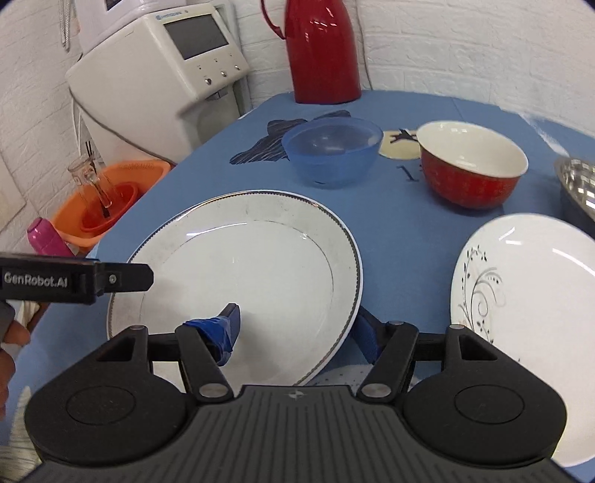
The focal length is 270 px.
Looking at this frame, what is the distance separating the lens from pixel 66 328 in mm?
187

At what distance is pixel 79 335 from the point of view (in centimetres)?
18.1

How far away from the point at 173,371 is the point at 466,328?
0.476 ft

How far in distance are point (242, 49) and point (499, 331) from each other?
72.3 cm

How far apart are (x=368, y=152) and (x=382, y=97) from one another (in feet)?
1.11

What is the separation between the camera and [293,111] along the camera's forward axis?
1.532ft

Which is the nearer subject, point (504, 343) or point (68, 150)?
point (504, 343)

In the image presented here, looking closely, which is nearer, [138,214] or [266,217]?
[266,217]

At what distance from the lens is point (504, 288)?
14.8 centimetres

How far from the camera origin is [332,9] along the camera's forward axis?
1.201ft

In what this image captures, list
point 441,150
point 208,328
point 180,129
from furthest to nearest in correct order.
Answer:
point 180,129 → point 441,150 → point 208,328

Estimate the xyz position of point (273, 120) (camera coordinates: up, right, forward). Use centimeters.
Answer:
(21.0, -4.1, 44.6)

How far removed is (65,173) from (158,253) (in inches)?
30.64

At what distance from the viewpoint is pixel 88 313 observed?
0.20 meters

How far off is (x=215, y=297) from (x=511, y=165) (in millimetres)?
271

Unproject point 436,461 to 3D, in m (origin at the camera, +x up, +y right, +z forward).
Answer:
(-0.039, 0.025, 0.033)

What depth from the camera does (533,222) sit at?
0.501ft

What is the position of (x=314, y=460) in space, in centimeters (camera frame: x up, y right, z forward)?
(-3.8, 0.3, 3.7)

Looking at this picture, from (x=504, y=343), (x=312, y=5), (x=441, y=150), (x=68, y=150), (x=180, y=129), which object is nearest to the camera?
(x=504, y=343)

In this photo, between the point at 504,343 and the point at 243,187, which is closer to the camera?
the point at 504,343

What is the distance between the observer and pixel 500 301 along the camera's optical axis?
143mm

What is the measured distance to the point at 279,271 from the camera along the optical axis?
0.576ft

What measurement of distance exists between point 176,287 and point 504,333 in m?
0.22
